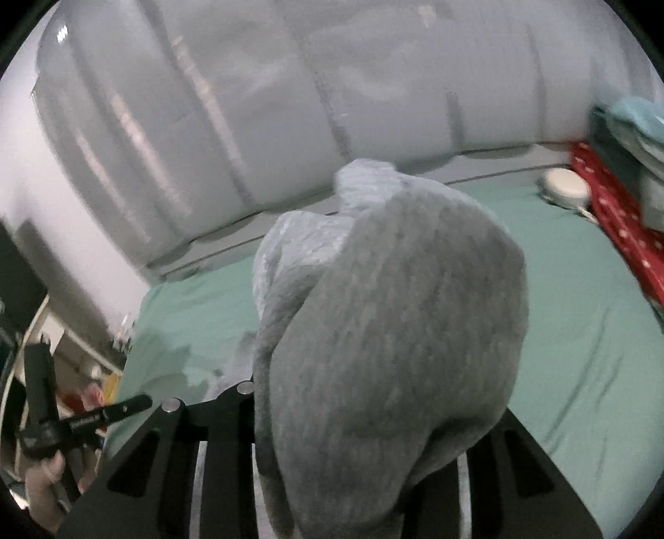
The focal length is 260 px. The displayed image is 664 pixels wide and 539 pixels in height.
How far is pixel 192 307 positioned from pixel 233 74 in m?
0.418

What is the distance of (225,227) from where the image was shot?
441 mm

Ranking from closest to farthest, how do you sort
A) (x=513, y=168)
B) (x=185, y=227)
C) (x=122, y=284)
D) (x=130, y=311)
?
(x=513, y=168)
(x=185, y=227)
(x=122, y=284)
(x=130, y=311)

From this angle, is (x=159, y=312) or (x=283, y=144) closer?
(x=283, y=144)

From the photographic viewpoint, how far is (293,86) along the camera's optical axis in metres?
0.263

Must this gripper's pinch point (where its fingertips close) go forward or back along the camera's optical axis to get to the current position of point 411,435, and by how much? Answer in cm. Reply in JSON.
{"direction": "back", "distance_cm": 8.4}

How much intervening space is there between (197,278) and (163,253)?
0.106 meters

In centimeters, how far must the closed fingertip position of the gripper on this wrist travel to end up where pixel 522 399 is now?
20.9

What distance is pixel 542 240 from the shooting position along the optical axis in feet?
0.870

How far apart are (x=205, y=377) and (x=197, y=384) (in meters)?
0.019

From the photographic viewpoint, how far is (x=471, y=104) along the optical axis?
0.831ft

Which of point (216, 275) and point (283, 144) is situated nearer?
point (283, 144)

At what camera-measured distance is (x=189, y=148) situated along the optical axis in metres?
0.318

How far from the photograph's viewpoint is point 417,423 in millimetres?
45

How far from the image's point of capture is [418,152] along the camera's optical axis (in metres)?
0.324

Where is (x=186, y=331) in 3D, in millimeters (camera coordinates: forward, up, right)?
(412, -104, -265)

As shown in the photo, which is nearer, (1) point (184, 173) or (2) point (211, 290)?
(1) point (184, 173)

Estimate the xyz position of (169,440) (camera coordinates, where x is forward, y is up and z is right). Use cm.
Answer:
(4.9, -4.6, -4.4)

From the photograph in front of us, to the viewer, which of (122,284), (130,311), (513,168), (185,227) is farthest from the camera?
(130,311)

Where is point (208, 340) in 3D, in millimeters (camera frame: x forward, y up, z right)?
(382, -107, -201)

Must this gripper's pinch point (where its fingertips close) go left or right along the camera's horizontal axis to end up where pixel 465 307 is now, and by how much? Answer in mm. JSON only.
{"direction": "right", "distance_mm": 28}

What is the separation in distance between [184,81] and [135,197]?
0.827ft

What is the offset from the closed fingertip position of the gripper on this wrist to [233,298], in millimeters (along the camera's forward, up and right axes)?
(294, -3, -168)

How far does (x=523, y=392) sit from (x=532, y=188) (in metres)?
0.364

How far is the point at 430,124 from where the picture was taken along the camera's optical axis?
289 mm

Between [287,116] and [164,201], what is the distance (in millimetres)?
275

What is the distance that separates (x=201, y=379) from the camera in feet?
1.077
